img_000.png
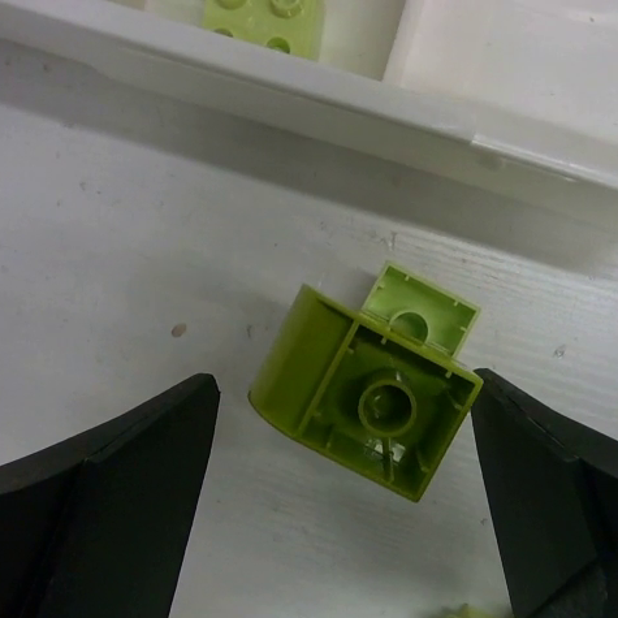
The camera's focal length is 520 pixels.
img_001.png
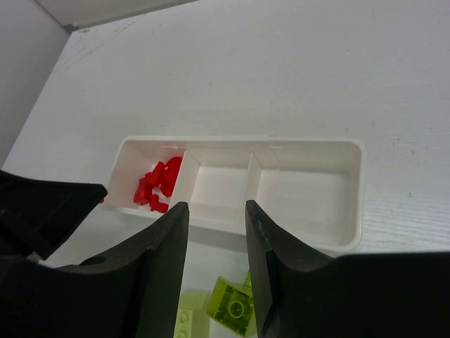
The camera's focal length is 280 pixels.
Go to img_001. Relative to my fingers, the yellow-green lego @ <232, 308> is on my right.
